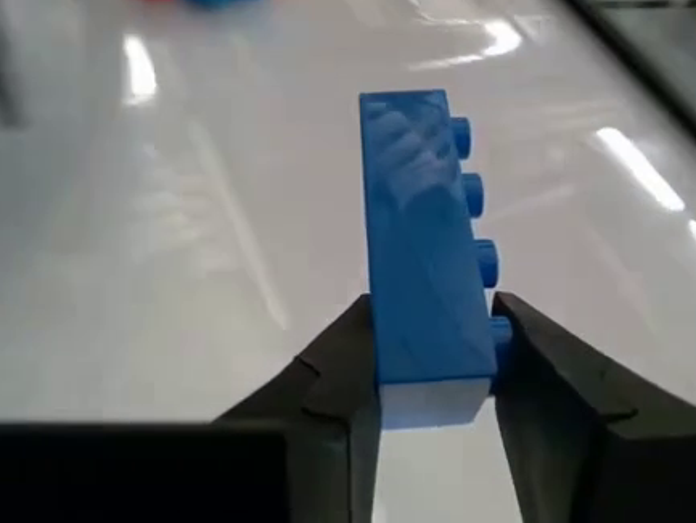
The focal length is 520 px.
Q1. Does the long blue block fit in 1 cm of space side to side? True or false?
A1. false

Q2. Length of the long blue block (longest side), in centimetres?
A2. approx. 6.8 cm

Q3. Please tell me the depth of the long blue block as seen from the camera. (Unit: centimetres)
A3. approx. 9.3 cm

